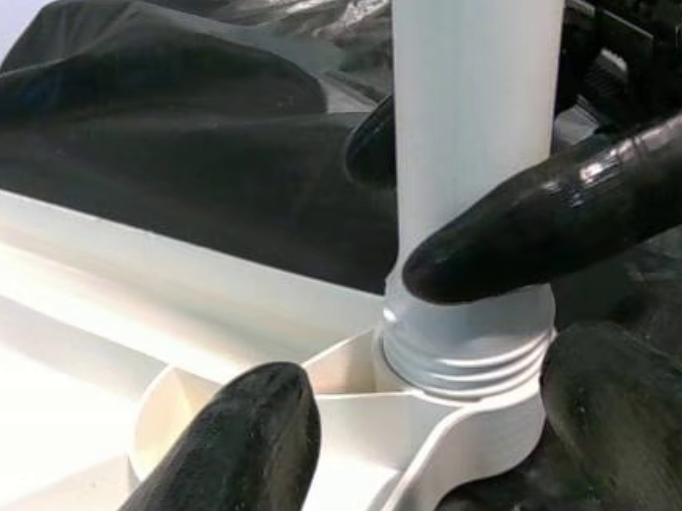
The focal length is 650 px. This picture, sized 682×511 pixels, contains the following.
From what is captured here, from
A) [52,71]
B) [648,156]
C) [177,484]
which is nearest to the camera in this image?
[177,484]

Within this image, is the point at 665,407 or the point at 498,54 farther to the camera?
the point at 498,54

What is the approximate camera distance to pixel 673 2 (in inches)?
5.89

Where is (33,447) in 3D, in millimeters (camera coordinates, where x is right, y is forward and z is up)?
(-107, 224, -67)

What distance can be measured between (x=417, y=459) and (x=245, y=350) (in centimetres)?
10.0

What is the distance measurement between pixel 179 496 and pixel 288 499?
0.061 feet

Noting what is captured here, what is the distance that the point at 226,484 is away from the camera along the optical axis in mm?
66

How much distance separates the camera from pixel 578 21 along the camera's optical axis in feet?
0.575

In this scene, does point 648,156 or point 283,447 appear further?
point 648,156

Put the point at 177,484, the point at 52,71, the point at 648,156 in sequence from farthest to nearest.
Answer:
1. the point at 52,71
2. the point at 648,156
3. the point at 177,484

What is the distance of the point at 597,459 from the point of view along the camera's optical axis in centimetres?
8.1

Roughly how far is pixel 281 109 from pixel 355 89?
0.053m

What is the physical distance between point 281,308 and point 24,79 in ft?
0.978

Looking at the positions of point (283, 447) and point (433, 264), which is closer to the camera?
point (283, 447)

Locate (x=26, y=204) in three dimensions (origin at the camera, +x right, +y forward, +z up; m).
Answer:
(-0.139, 0.293, 0.022)

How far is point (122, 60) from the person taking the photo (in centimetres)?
44.3

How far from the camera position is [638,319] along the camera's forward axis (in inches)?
9.73

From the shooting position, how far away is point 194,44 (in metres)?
0.469

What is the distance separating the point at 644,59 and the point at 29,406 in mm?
233

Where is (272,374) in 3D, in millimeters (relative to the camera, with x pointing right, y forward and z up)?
(-10, 90, -17)

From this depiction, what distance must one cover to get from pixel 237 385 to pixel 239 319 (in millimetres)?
162

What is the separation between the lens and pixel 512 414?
0.575ft

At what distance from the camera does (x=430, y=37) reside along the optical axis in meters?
0.140
